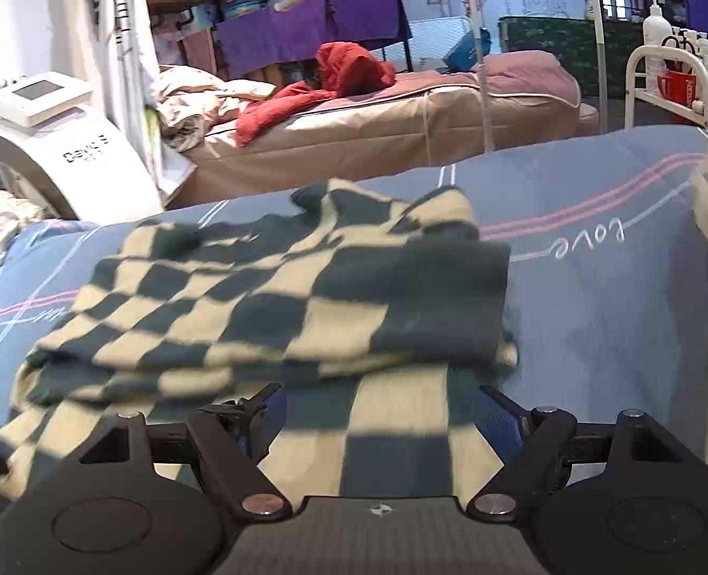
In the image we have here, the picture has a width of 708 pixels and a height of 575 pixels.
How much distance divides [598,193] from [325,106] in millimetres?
951

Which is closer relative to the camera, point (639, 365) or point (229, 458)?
point (229, 458)

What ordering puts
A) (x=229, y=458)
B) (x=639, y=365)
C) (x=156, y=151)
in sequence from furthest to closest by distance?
(x=156, y=151) → (x=639, y=365) → (x=229, y=458)

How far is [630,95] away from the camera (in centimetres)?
71.6

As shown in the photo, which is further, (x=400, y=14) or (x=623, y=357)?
(x=400, y=14)

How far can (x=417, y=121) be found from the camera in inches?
39.02

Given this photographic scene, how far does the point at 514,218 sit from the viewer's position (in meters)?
0.323

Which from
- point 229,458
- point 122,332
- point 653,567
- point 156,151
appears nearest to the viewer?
point 653,567

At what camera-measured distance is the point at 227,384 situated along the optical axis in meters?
0.232

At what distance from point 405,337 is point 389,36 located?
1.928 m

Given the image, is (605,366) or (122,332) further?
(122,332)

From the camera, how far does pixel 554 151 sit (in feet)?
1.245

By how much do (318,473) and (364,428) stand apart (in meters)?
0.034

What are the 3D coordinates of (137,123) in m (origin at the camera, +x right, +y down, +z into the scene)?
(-0.718, -0.532, 1.074)

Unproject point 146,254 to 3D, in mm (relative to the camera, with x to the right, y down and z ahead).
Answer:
(-227, -37, 389)

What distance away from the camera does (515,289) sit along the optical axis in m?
0.258

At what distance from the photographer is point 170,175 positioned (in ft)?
3.863

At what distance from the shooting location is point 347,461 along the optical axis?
0.587 feet

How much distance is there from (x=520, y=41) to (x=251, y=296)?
330.6 centimetres

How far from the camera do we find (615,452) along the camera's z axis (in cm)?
6.1

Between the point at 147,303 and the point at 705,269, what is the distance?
17.15 inches

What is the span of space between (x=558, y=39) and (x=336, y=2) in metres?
1.965

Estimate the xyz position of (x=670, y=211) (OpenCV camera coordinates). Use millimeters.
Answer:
(236, -59, 223)
